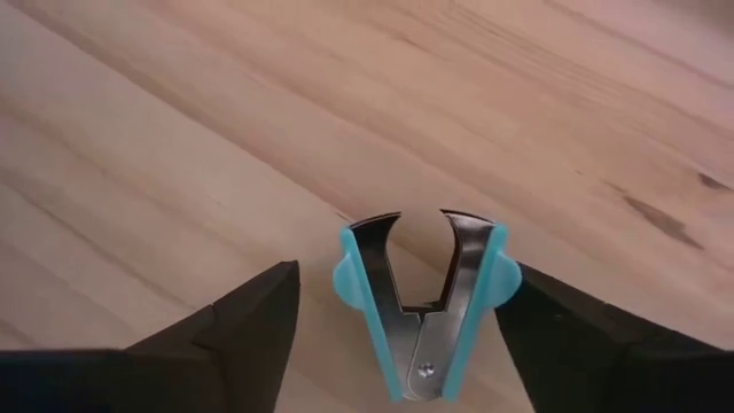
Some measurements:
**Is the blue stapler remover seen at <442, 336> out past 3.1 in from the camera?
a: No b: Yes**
b

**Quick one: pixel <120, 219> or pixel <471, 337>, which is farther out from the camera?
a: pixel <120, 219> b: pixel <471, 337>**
a

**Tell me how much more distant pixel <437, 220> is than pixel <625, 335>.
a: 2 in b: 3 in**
a

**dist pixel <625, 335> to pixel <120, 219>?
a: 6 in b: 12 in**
a

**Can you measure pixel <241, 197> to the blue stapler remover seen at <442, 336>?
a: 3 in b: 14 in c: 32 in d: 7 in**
a

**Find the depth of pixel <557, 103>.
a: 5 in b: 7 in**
a

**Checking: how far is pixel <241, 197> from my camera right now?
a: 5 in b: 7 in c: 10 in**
a

